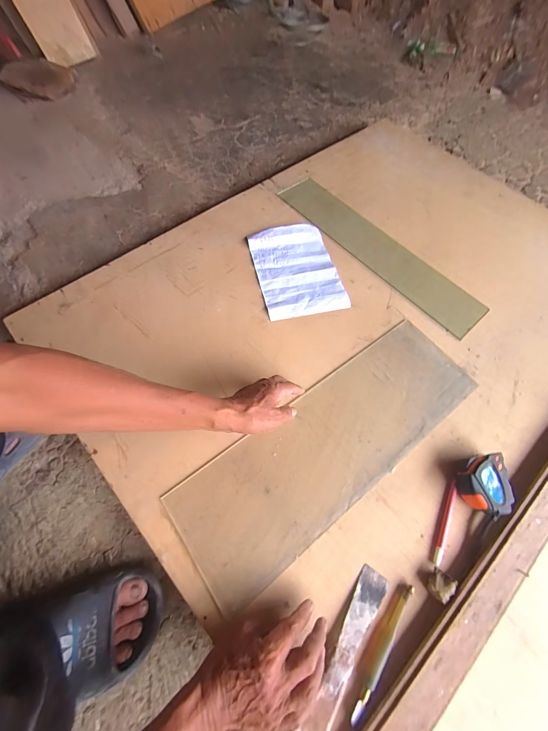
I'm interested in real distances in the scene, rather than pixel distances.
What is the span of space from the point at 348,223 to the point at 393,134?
469mm

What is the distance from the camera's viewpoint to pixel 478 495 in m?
0.423

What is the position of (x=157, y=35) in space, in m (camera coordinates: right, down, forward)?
(-0.485, -1.379, 1.192)

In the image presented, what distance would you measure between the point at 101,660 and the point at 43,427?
312 millimetres

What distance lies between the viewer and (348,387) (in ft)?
1.718

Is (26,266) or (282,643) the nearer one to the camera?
(282,643)

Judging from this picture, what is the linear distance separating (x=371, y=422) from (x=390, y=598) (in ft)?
0.803

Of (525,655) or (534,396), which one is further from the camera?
(534,396)

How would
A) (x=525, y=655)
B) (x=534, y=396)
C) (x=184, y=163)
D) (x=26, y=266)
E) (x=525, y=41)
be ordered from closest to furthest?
(x=525, y=655), (x=534, y=396), (x=26, y=266), (x=184, y=163), (x=525, y=41)

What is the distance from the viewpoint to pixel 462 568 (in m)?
0.399

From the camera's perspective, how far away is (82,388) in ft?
0.922

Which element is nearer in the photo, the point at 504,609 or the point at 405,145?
the point at 504,609

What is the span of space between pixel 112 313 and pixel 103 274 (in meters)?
0.093

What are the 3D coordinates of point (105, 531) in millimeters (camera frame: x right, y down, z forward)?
(-263, 259, 446)

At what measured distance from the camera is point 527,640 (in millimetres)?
378

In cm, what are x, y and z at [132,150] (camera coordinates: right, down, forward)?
(-42.1, -64.1, 85.0)

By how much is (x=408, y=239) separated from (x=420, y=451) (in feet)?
1.670

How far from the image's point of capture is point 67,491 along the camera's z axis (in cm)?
46.2

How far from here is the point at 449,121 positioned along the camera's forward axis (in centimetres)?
104.6

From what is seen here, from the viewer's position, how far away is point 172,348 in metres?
0.544

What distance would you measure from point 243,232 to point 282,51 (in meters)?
1.127

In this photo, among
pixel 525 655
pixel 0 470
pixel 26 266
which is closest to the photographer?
pixel 525 655

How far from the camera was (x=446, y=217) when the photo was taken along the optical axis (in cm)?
71.2
